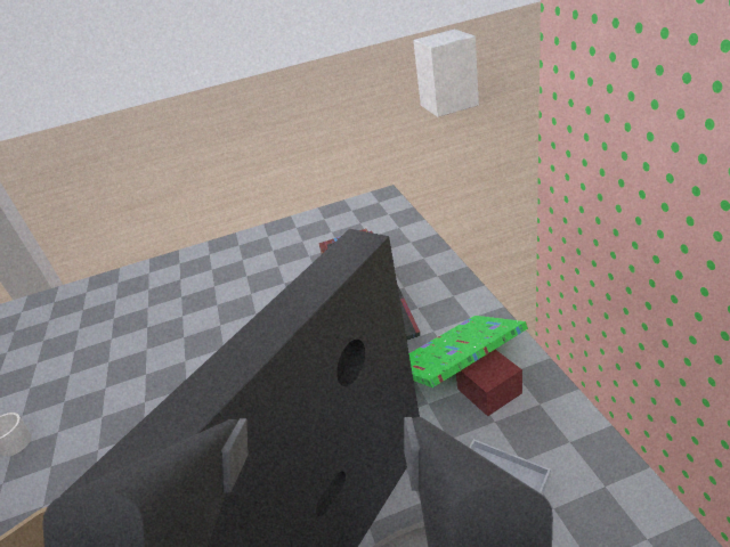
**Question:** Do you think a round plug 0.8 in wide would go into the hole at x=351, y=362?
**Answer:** Yes.

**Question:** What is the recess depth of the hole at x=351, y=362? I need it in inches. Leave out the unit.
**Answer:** 0.4

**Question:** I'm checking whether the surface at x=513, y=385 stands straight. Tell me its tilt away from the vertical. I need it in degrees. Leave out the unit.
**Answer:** 0

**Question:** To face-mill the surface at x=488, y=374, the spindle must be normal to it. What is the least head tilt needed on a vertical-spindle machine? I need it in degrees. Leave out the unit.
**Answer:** 0

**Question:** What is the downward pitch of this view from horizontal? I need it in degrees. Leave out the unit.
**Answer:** 35

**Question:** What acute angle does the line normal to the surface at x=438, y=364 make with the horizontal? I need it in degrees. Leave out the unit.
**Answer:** 62

